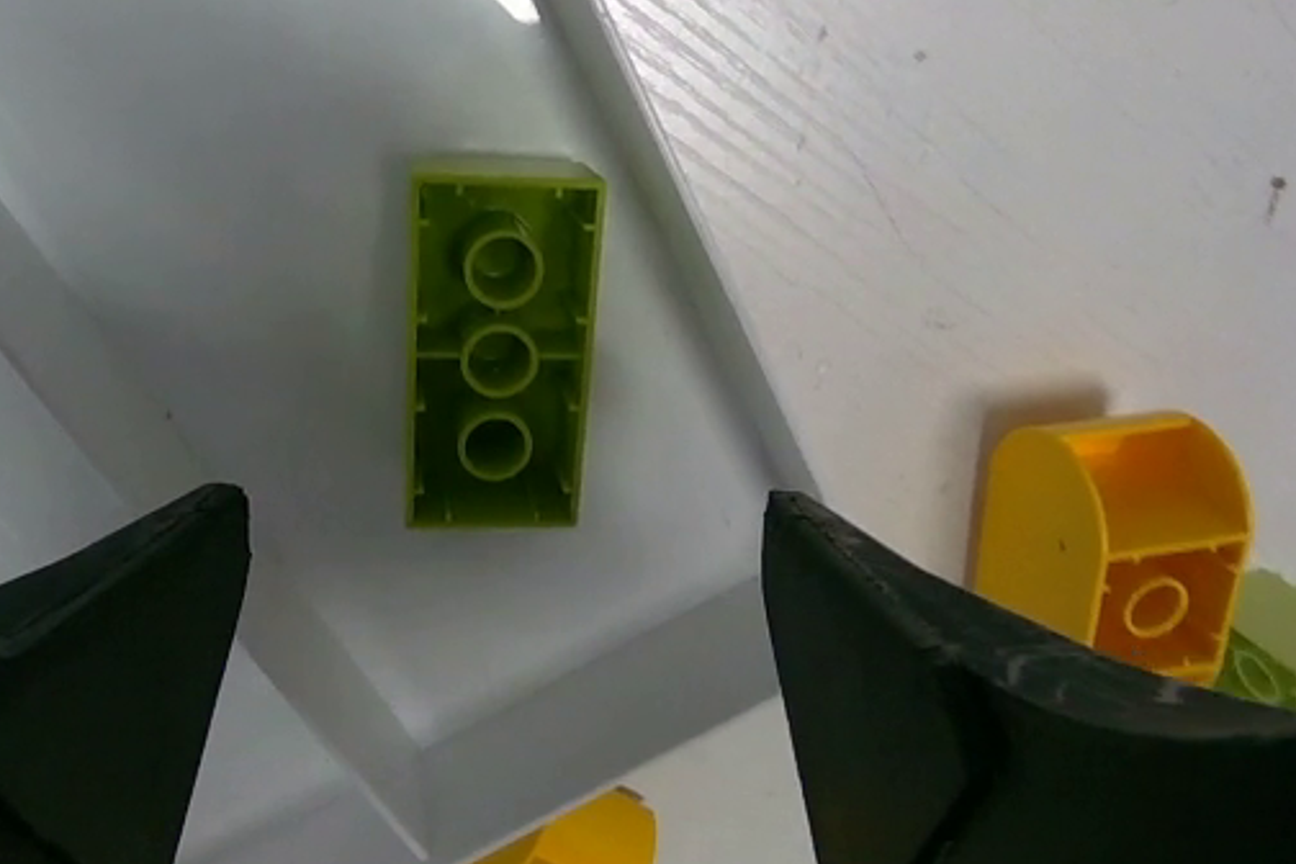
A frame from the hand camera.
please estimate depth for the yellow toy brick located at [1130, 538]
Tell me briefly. Looking through the camera, the yellow toy brick located at [1130, 538] is about 18.7 centimeters away.
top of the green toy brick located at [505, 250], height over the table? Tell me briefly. The top of the green toy brick located at [505, 250] is 2.6 centimeters above the table.
